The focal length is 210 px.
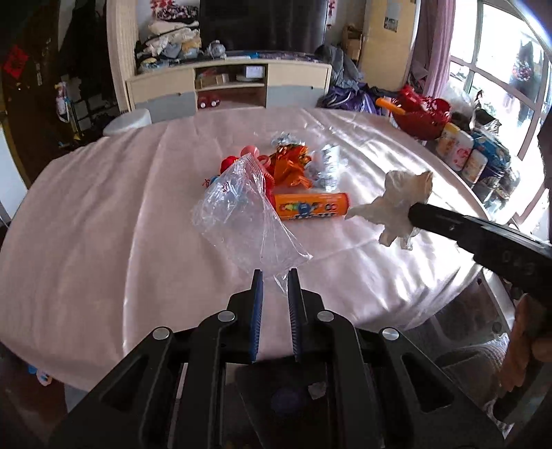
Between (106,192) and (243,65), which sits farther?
(243,65)

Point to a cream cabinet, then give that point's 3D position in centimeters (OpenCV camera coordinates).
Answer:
(228, 86), at (-34.7, -96.4, 126.3)

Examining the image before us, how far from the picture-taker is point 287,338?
15.1cm

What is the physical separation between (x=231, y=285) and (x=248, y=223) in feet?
0.23

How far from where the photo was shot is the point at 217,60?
110.9 cm

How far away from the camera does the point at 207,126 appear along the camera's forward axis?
0.41m

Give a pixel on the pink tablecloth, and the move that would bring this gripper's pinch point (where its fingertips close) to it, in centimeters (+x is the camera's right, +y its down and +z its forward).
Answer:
[104,225], offset (-22.2, -3.2, 7.6)

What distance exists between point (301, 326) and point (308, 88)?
1.65 metres

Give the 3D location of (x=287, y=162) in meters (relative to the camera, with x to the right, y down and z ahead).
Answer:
(0.012, -0.072, 0.247)

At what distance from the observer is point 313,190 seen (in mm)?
273

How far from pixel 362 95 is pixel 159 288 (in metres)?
1.81

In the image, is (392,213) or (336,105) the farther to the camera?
(336,105)

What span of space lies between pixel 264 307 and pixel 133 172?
0.969 ft

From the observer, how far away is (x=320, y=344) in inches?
2.56

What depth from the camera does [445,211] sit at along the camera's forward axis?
106 mm

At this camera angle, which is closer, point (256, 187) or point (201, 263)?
point (256, 187)

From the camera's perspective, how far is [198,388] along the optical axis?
41 millimetres

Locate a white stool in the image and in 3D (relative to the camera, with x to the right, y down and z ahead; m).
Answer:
[128,121], at (-0.852, -0.578, 0.893)

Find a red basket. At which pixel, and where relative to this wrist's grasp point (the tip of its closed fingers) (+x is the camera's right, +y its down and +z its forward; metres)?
(421, 117), offset (0.393, -0.319, 0.297)

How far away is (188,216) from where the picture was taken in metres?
0.23

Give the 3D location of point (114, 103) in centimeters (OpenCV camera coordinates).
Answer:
(-135.1, -98.8, 116.9)

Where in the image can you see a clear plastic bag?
(242, 214)
